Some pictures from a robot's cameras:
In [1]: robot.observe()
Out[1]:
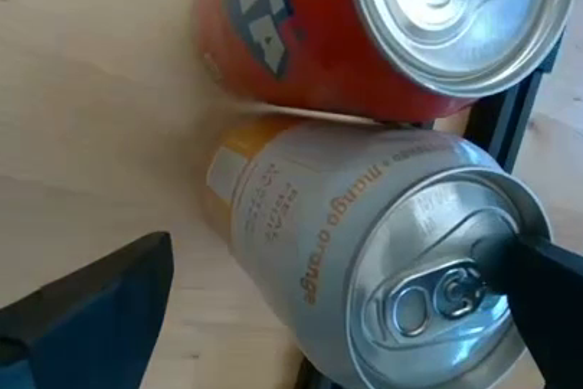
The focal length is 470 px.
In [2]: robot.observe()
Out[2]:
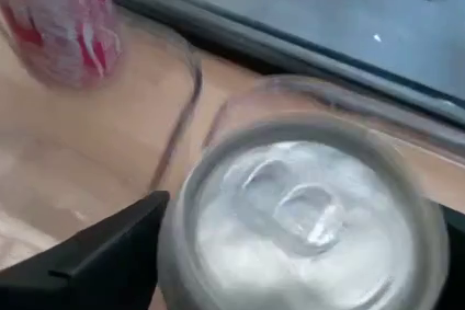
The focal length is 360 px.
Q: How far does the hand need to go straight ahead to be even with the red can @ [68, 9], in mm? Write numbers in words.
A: one hundred twenty-four millimetres
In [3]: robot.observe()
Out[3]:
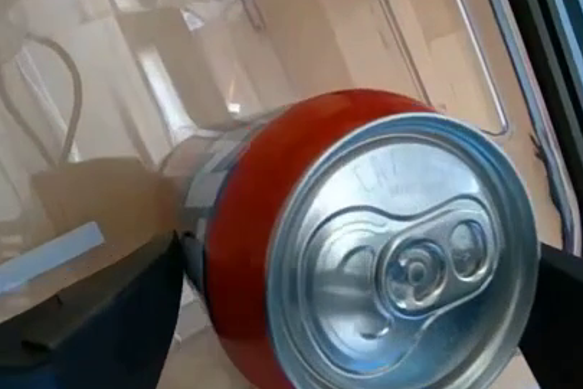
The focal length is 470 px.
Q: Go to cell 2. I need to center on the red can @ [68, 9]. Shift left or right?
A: left
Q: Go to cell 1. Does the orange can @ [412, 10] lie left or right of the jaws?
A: right
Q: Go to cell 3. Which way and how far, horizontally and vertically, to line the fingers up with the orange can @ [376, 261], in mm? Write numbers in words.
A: right: three millimetres, up: sixteen millimetres
